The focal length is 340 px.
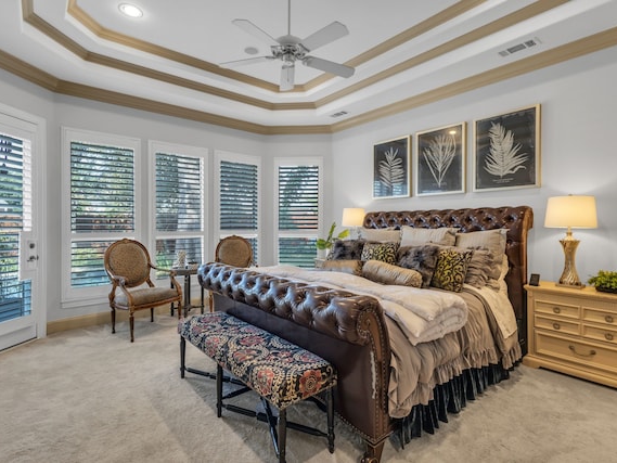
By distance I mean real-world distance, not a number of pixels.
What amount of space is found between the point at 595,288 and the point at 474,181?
5.34 feet

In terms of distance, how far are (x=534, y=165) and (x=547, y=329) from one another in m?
1.64

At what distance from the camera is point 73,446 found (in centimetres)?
207

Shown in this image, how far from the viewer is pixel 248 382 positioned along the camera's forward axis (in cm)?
199

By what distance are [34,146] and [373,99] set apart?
13.8ft

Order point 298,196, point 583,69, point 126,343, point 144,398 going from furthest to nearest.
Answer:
point 298,196 → point 126,343 → point 583,69 → point 144,398

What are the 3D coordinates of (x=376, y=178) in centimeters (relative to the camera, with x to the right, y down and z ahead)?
(104, -81, 515)

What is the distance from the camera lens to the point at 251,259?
530 centimetres

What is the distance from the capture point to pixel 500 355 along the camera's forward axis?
9.32 ft

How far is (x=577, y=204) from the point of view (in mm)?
2878

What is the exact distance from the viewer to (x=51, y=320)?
413cm

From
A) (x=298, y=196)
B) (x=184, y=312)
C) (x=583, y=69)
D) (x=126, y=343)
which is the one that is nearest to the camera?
(x=583, y=69)

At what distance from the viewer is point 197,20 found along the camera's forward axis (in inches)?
133

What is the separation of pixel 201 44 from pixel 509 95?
3488mm

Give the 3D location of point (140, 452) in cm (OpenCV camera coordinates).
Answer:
(-100, 131, 200)

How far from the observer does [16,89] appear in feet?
12.1

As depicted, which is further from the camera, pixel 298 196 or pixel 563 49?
pixel 298 196

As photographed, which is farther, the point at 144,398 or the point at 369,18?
the point at 369,18

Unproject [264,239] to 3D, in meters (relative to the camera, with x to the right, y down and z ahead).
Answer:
(-0.78, 0.13, 5.98)

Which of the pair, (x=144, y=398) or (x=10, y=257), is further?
(x=10, y=257)

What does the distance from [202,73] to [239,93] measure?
28.8 inches

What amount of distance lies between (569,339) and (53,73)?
598 cm

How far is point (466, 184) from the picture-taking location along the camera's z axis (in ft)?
13.4
